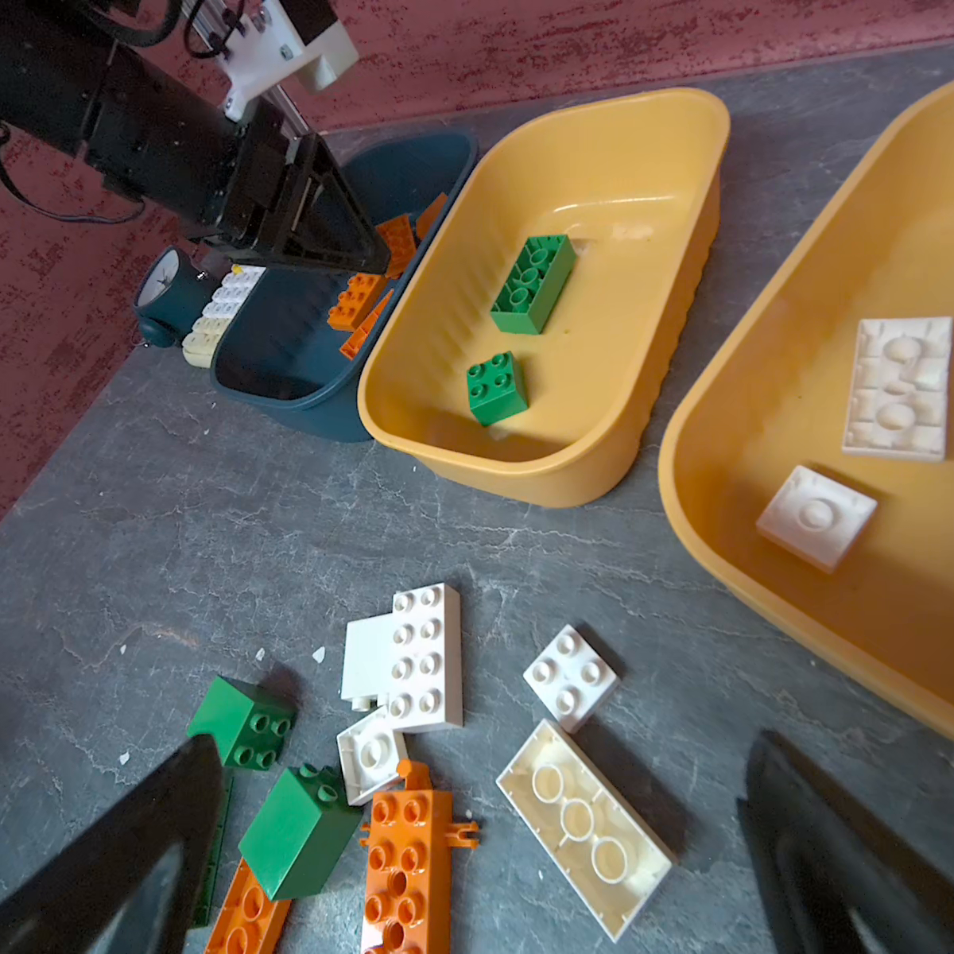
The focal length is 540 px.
How far left or right of the fingertips is the small green brick located at <495, 385>? Tell me briefly. Answer: Approximately 0.011 m to the right.
How much farther forward along the tool axis is the small green brick located at <495, 385> than the fingertips? Tell me briefly. Answer: The small green brick located at <495, 385>: 0.246 m.
